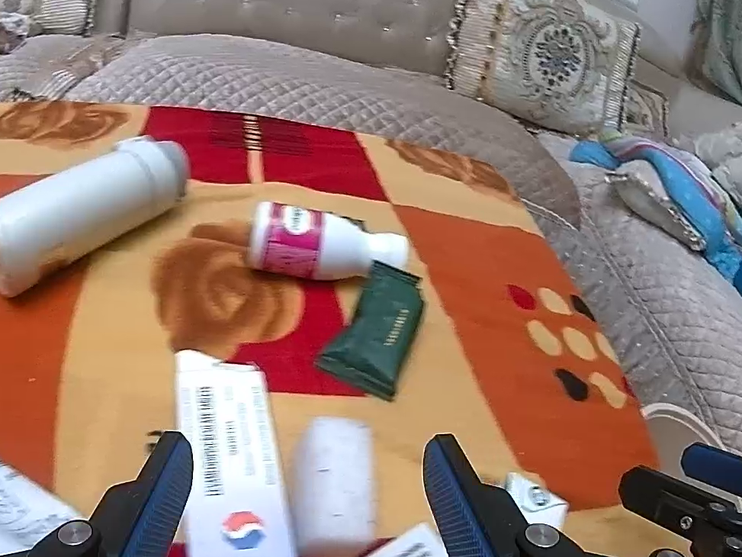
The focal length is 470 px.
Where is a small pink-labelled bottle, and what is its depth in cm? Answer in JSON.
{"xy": [314, 241], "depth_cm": 30.9}
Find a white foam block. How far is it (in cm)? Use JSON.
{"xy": [337, 489], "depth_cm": 18.7}
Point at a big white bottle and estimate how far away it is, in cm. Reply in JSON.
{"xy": [78, 214], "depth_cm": 27.6}
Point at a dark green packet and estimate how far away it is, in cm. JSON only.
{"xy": [375, 336], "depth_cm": 28.6}
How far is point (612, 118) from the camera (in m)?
1.28
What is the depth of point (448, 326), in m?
0.33
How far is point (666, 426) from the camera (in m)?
0.42
